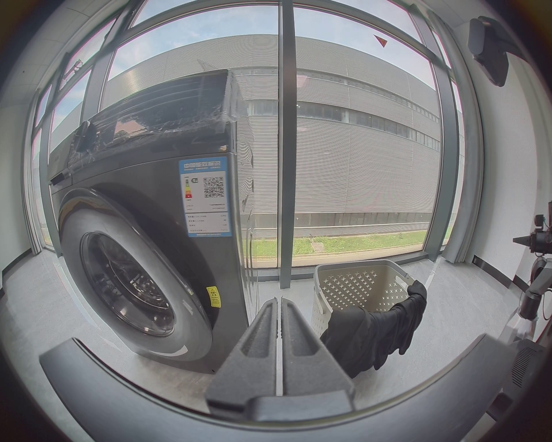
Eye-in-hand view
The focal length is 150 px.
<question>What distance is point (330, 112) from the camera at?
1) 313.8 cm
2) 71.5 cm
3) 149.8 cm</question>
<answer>2</answer>
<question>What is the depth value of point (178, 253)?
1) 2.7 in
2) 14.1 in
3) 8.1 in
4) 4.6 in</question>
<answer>3</answer>
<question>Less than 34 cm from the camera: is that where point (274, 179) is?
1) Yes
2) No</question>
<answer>2</answer>
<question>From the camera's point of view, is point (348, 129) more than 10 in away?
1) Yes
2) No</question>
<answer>1</answer>
